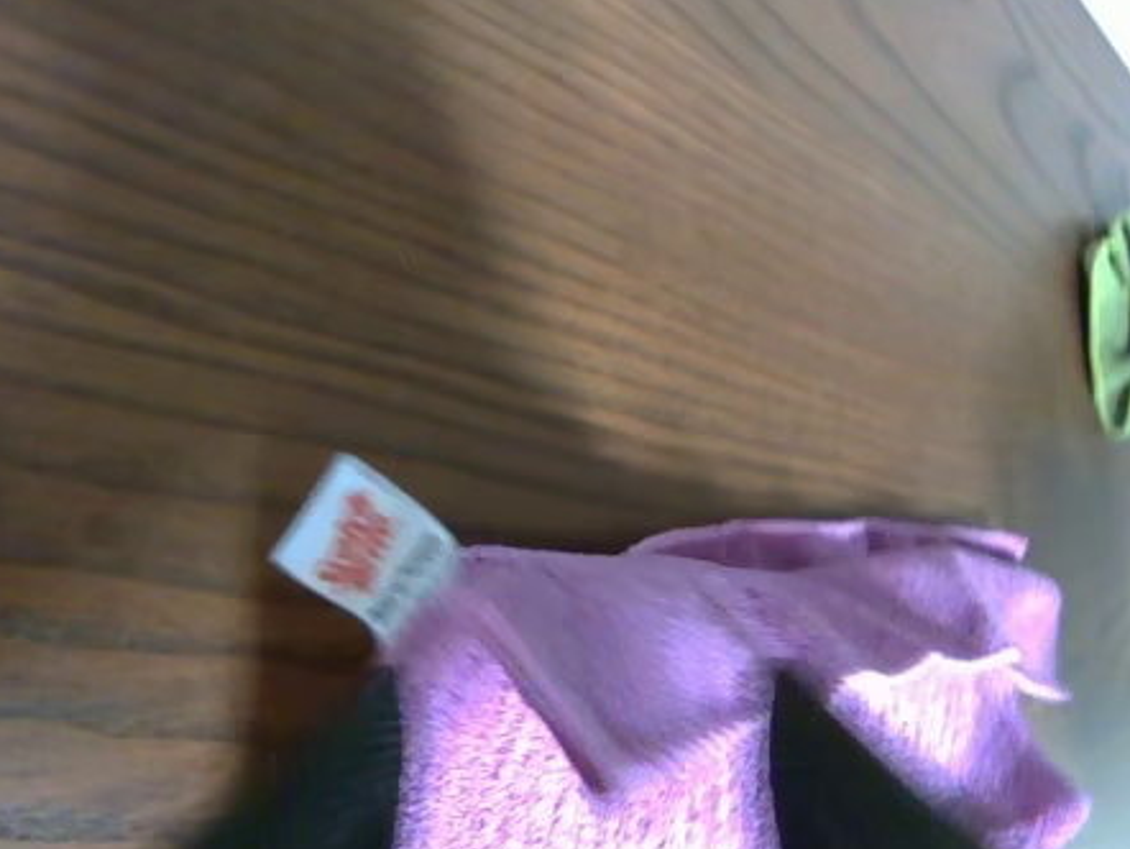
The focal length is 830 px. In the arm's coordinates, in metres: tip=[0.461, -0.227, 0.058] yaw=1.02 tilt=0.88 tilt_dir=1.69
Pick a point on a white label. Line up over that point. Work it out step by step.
White label: pixel (366, 545)
Spot straight below the gripper: (307, 614)
Offset right in the image ≈ 0.011 m
Offset up in the image ≈ 0.010 m
Image right, in the arm's axes = (cos(yaw), sin(yaw)) = (cos(1.02), sin(1.02)) = (0.523, 0.852)
Image up, in the arm's axes = (-sin(yaw), cos(yaw)) = (-0.852, 0.523)
Move = offset right * image right + offset up * image up = 0.011 * (0.523, 0.852) + 0.010 * (-0.852, 0.523) = (-0.003, 0.015) m
New position = tip + move = (0.461, -0.227) + (-0.003, 0.015) = (0.458, -0.212) m
Distance to move = sqrt((-0.003)^2 + 0.015^2) = 0.015 m
Lined up before the move (within 0.02 m)? 0.015 < 0.02, so yes
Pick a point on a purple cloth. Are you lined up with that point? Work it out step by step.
Purple cloth: pixel (589, 663)
Spot straight below the gripper: (307, 614)
Offset right in the image ≈ 0.045 m
Offset up in the image ≈ -0.011 m
Image right, in the arm's axes = (cos(yaw), sin(yaw)) = (cos(1.02), sin(1.02)) = (0.523, 0.852)
Image up, in the arm's axes = (-sin(yaw), cos(yaw)) = (-0.852, 0.523)
Move = offset right * image right + offset up * image up = 0.045 * (0.523, 0.852) + (-0.011) * (-0.852, 0.523) = (0.033, 0.033) m
New position = tip + move = (0.461, -0.227) + (0.033, 0.033) = (0.494, -0.194) m
Distance to move = sqrt(0.033^2 + 0.033^2) = 0.047 m
Lined up (within 0.02 m)? 0.047 >= 0.02, so no
